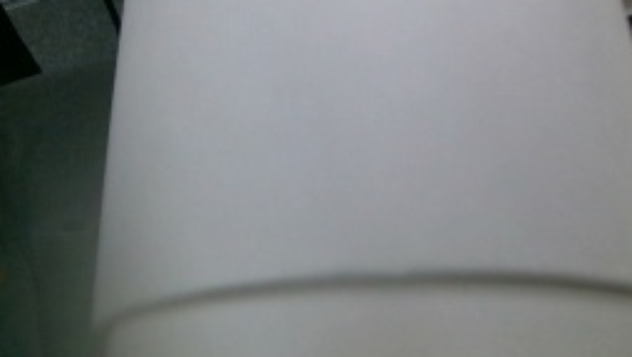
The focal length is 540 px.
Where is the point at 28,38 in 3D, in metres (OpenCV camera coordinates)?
(-0.738, -0.359, 1.337)

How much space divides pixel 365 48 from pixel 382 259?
2.5 centimetres

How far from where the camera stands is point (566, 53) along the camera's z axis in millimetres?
70

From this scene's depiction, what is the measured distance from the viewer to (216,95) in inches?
2.68

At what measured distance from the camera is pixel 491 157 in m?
0.064

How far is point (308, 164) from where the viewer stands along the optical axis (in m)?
0.063

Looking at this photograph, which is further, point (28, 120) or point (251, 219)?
point (28, 120)

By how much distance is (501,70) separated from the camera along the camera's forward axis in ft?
0.219

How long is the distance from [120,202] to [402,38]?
44mm

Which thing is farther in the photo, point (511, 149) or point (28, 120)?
point (28, 120)

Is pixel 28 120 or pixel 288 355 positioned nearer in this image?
pixel 288 355

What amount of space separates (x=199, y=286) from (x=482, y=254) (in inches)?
1.27

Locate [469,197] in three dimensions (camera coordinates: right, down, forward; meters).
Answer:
(0.018, 0.002, 0.062)

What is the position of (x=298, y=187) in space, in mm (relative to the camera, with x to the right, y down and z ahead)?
(-2, 1, 63)

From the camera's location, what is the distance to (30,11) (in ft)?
4.527

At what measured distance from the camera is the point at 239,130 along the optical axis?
0.066 meters

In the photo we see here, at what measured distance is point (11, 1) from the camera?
1.414 metres

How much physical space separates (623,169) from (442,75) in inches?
1.09

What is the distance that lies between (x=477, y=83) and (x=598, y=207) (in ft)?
0.070

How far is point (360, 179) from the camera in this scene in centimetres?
6.2
